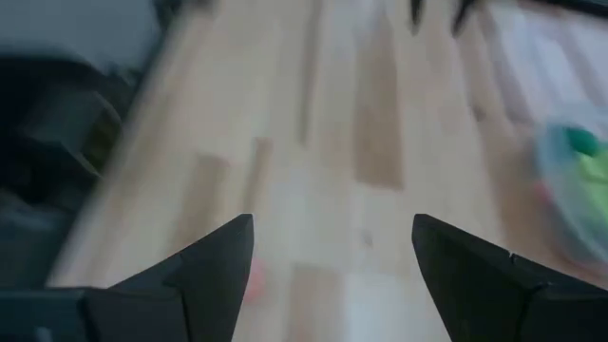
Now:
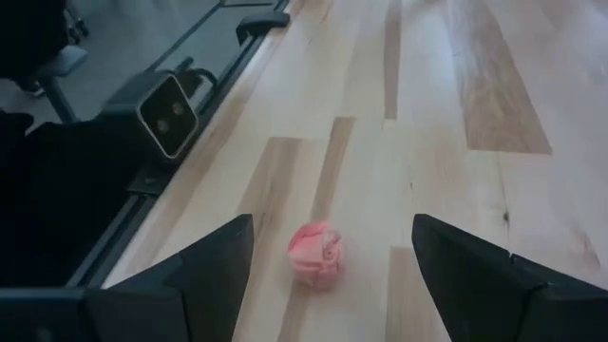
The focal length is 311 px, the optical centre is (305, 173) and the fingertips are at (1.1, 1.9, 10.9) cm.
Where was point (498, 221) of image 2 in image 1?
[363, 246]
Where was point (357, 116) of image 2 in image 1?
[272, 138]
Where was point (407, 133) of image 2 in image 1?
[313, 160]
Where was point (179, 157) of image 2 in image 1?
[102, 175]
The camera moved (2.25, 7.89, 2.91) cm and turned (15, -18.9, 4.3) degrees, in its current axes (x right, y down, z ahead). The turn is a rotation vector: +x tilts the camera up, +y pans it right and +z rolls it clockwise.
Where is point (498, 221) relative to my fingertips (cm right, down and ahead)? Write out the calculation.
Match in image 1: (363, 246)
Lens distortion: small
Without the rotation = (363, 246) rotated by (-15, 18.9, -4.3) degrees = (506, 348)
Parallax in y = 348 - 221 = 127 px
Pixels from centre = 348 - 173 = 175 px
Depth = (focal length * move down - pixels from centre * move ahead) / parallax = (311 * 7.89 - 175 * 2.91) / 127 = (2453.79 - 509.25) / 127 = 1944.54 / 127 = 15.3 cm
Right of the camera = (x - centre x) * depth / focal length = (498 - 305) * 15.3 / 311 = 9.5 cm
Down from the camera = (y - centre y) * depth / focal length = (221 - 173) * 15.3 / 311 = 2.4 cm
Offset = (right, down, depth) - fingertips = (9.5, 2.4, 15.3) - (1.1, 1.9, 10.9) = (8.4, 0.5, 4.4) cm
Between the fingers? no
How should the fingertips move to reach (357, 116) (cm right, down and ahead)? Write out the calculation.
Match in image 1: (272, 138)
Lens distortion: small
Without the rotation = (272, 138) rotated by (-15, 18.9, -4.3) degrees = (377, 219)
Parallax in y = 219 - 116 = 103 px
Pixels from centre = 219 - 173 = 46 px
Depth = (focal length * move down - pixels from centre * move ahead) / parallax = (311 * 7.89 - 46 * 2.91) / 103 = (2453.79 - 133.86) / 103 = 2319.93 / 103 = 22.5 cm
Right of the camera = (x - centre x) * depth / focal length = (357 - 305) * 22.5 / 311 = 3.8 cm
Down from the camera = (y - centre y) * depth / focal length = (116 - 173) * 22.5 / 311 = -4.1 cm
Offset = (right, down, depth) - fingertips = (3.8, -4.1, 22.5) - (1.1, 1.9, 10.9) = (2.7, -6.0, 11.6) cm
Between the fingers? no
